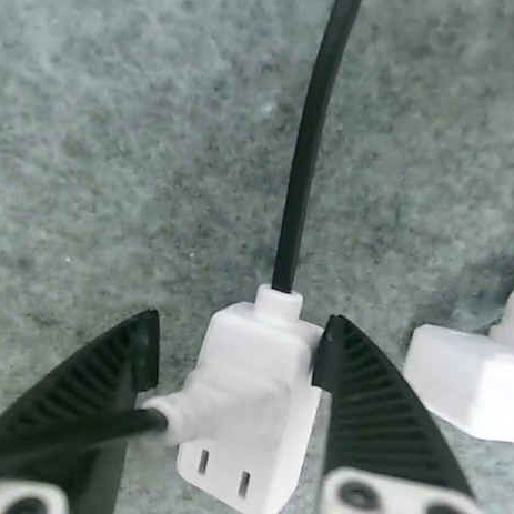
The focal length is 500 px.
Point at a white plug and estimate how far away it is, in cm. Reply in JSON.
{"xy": [242, 413], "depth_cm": 11.2}
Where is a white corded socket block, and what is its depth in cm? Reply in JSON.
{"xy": [484, 383], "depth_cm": 11.8}
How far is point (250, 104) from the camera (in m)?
0.125
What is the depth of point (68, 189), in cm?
12.8
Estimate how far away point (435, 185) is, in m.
0.136
